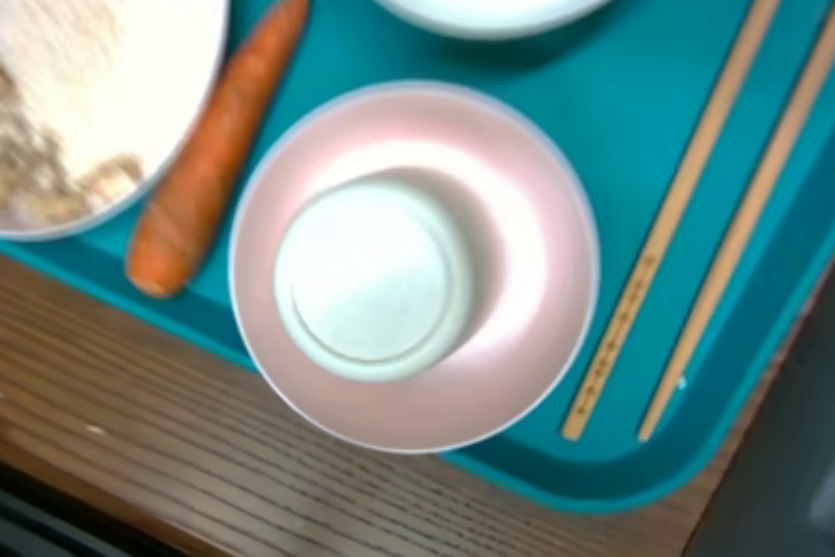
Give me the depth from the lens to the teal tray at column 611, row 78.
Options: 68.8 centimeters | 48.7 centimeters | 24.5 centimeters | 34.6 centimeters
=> 24.5 centimeters
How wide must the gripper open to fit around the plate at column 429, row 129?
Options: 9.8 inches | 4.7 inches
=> 4.7 inches
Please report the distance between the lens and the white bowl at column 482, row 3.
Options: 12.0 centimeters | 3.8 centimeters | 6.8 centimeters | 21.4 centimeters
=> 21.4 centimeters
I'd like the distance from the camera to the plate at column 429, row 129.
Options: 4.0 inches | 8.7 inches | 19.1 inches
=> 8.7 inches
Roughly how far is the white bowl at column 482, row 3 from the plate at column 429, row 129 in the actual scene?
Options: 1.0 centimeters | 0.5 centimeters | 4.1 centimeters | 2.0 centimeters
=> 4.1 centimeters
